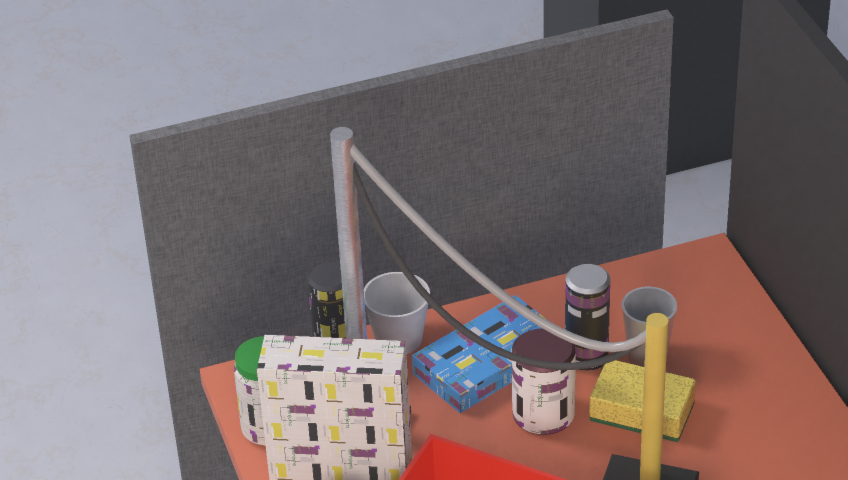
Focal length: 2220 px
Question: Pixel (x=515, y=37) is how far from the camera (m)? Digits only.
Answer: 4.53

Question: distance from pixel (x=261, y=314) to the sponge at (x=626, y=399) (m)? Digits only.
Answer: 0.60

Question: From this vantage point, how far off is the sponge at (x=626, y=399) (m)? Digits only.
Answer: 2.60

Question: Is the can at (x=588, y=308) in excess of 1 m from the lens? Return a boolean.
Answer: true

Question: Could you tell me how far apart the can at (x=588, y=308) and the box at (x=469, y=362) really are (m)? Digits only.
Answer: 0.16

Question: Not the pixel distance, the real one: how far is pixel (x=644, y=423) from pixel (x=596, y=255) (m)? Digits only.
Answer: 0.68

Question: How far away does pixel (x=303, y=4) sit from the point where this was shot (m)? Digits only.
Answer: 4.65

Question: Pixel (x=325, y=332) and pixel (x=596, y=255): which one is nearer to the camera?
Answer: pixel (x=325, y=332)

